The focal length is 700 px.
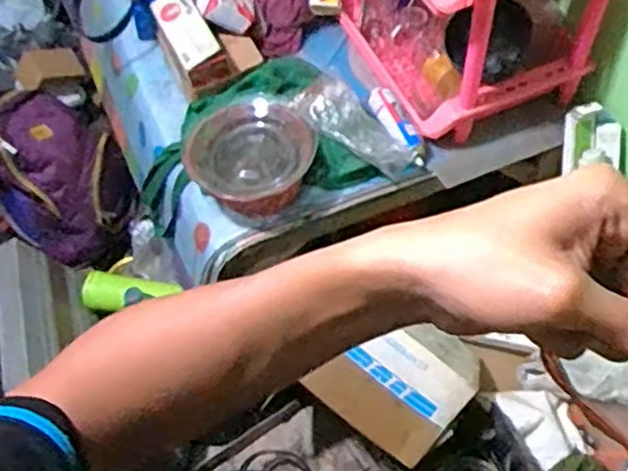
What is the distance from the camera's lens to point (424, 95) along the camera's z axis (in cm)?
120.8

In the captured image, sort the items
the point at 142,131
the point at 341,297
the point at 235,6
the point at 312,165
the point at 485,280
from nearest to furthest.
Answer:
the point at 485,280
the point at 341,297
the point at 312,165
the point at 235,6
the point at 142,131

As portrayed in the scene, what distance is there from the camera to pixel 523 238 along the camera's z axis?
262 millimetres

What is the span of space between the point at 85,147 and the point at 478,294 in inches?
59.35

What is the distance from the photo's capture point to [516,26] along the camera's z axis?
1211mm

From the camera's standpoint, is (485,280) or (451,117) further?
(451,117)

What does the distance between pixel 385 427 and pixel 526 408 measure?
0.860 ft

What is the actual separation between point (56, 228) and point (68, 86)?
44.3cm

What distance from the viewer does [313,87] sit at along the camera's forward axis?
3.727ft

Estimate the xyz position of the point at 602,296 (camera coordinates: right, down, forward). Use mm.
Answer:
(105, 22, 248)

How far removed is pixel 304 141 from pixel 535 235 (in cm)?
85.7

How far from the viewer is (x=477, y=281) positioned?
0.263 metres

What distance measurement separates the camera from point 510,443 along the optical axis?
1.212 meters

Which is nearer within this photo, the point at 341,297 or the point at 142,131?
the point at 341,297

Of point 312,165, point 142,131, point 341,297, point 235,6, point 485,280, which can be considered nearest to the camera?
point 485,280

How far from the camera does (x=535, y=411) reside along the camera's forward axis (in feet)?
4.039

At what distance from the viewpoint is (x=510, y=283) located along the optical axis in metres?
0.256

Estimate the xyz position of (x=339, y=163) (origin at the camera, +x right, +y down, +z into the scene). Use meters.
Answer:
(0.042, -0.116, 1.136)

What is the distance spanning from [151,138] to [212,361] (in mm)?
1055

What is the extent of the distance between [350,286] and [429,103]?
0.956 m

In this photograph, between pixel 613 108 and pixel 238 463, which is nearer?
pixel 613 108

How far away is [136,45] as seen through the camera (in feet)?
4.459

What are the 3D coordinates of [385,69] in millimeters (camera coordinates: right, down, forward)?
(131, -299, 1258)
